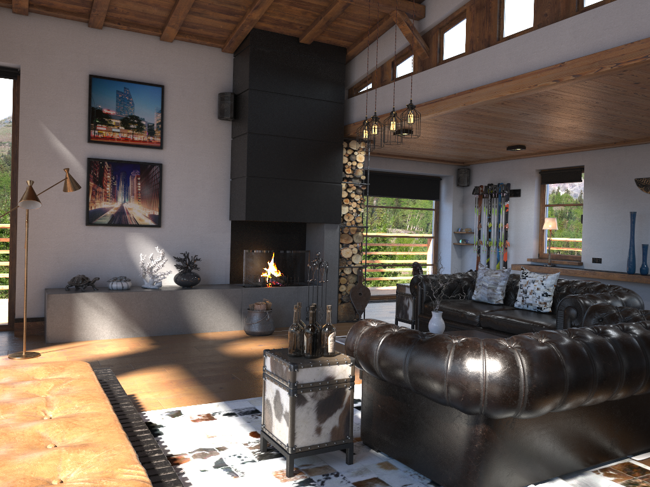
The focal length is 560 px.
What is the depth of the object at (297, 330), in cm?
316.5
